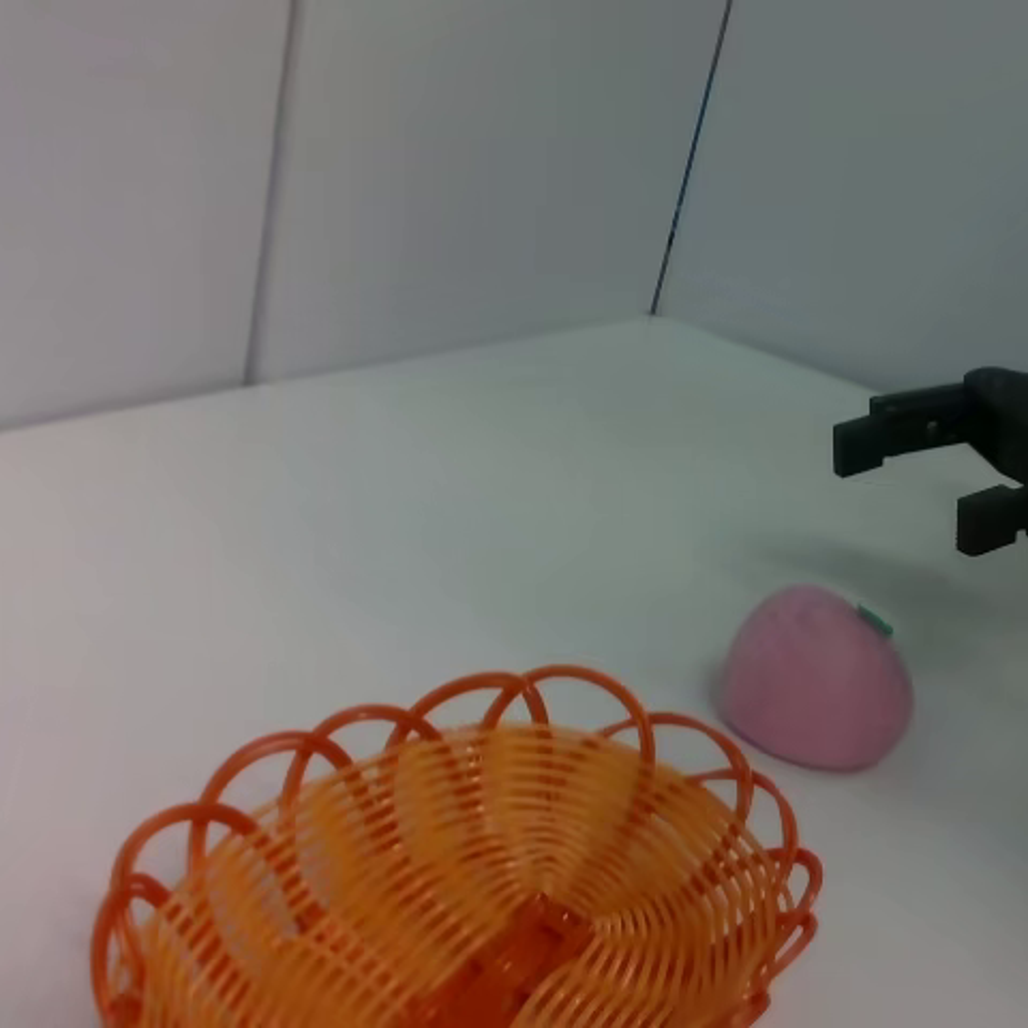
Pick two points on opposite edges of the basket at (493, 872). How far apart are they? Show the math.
True size ≈ 14.7 cm
Edge pixels: (123, 847), (799, 847)
Size in the image = 799 - 123 = 676 px
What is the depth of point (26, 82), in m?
0.439
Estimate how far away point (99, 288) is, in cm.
50.1
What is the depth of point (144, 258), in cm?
51.2
